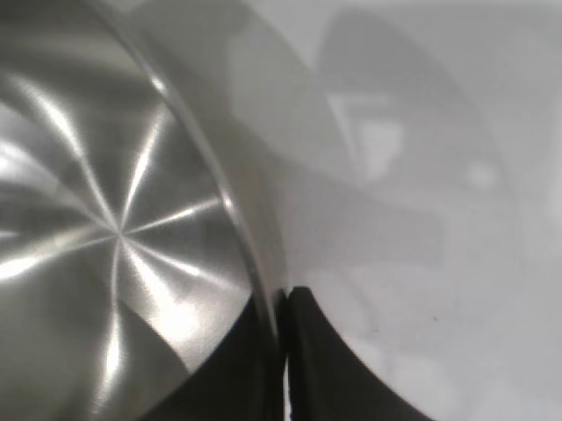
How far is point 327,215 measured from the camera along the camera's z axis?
0.12 m

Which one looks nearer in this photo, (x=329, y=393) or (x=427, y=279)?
(x=329, y=393)

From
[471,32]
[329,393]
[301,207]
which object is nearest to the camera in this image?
[329,393]

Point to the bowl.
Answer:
(106,228)

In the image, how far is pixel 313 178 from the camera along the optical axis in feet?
0.41

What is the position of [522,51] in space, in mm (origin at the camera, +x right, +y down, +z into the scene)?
(54, -34, 103)

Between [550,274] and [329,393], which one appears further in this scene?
[550,274]

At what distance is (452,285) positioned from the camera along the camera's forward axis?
0.12m

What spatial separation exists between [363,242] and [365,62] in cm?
4.7

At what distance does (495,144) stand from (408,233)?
30 mm

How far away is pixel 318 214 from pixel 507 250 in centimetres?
4.8

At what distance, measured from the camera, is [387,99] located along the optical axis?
0.12 meters

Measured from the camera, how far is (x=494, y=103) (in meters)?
0.11

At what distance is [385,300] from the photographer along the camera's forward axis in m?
0.12

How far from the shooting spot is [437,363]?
12.0cm

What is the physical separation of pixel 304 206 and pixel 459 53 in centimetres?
5.5

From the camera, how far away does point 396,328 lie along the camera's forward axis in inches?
4.84

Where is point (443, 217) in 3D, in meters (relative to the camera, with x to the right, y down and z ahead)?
(0.040, 0.004, 0.114)
